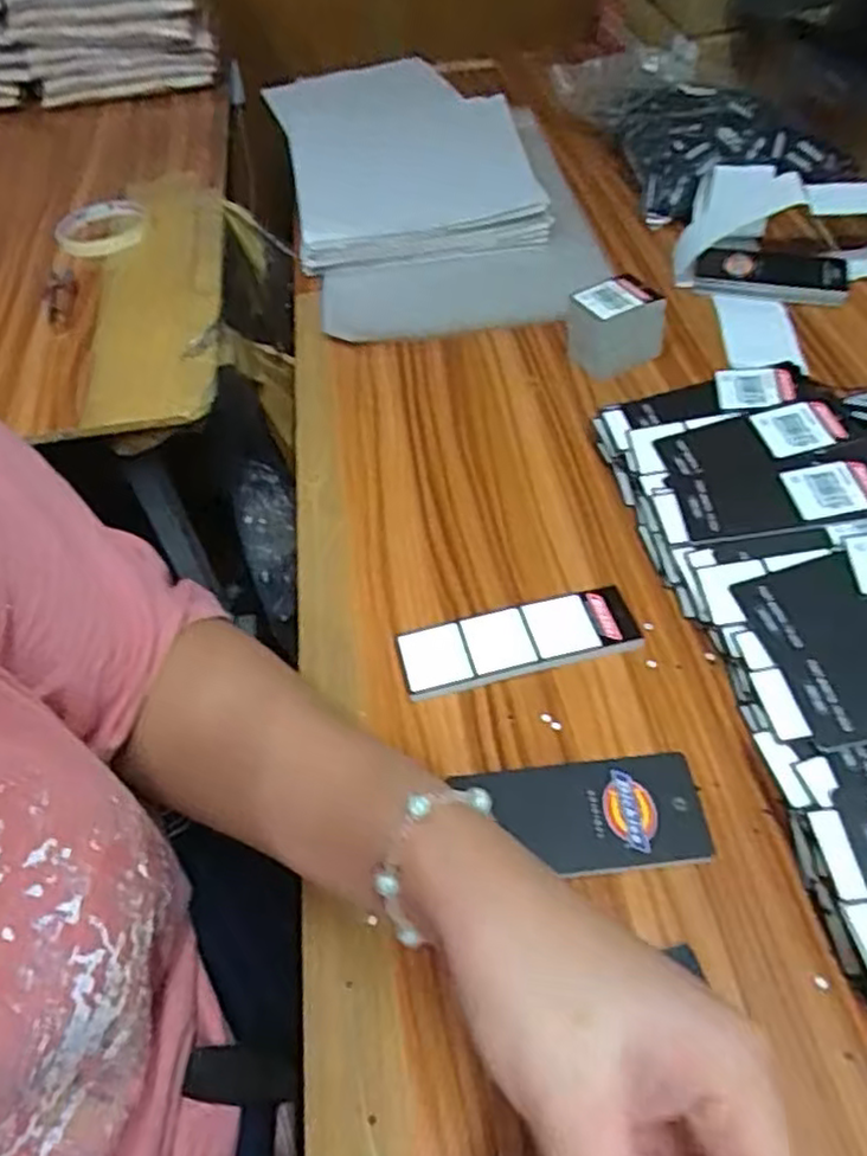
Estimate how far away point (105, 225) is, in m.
0.732
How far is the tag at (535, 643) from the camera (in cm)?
40.0
